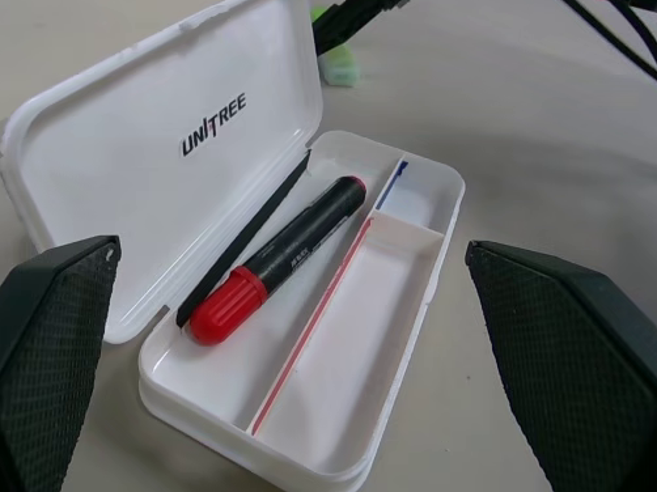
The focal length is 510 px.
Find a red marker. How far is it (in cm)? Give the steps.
Location: (251, 283)
Endpoints: (264, 246), (291, 273)
Size in pixels = sqrt((291 - 264)^2 + (273 - 246)^2) = 38 px
Physical size: about 1.4 cm
Distance from the camera = focal length * physical size / size in pixels = 510 * 1.4 / 38 = 18.8 cm
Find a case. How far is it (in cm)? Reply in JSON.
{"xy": [159, 148], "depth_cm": 15.6}
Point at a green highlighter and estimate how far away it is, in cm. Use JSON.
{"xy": [338, 67], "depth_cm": 32.8}
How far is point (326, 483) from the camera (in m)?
0.118
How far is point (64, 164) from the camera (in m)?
0.120
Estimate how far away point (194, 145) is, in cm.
17.4
